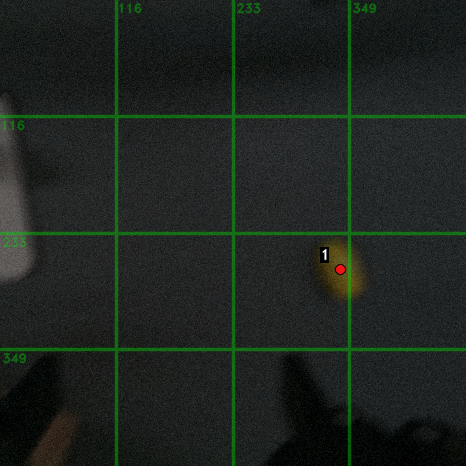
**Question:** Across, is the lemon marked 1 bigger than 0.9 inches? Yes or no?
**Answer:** Yes

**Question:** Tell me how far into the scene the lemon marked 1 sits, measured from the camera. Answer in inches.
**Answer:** 19.3 inches

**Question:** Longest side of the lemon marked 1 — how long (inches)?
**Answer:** 3.5 inches

